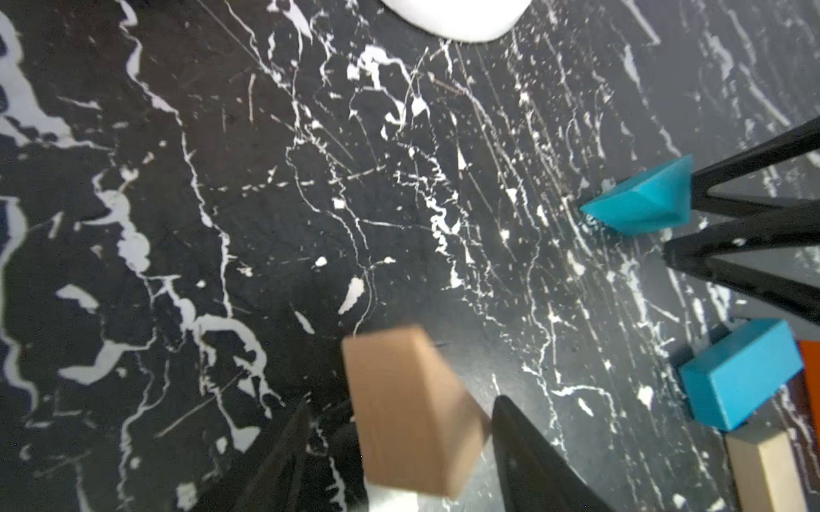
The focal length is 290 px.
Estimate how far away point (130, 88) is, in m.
0.105
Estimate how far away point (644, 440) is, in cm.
15.0
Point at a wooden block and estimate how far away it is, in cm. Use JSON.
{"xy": [423, 423], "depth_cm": 8.1}
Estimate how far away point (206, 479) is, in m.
0.093
